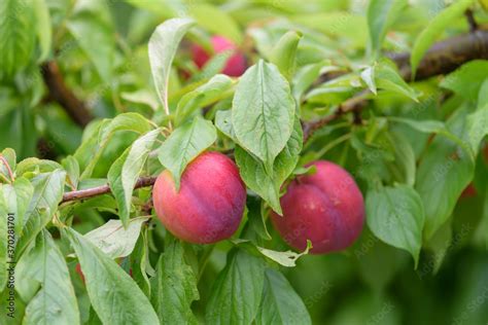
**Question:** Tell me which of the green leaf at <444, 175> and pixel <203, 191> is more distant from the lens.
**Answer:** The green leaf at <444, 175>.

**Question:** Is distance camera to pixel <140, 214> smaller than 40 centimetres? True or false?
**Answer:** False.

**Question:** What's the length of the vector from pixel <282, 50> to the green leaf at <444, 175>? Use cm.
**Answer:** 11.7 centimetres.

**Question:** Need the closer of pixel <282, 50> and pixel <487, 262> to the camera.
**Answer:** Pixel <282, 50>.

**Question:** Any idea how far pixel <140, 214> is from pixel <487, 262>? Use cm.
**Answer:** 29.3 centimetres.

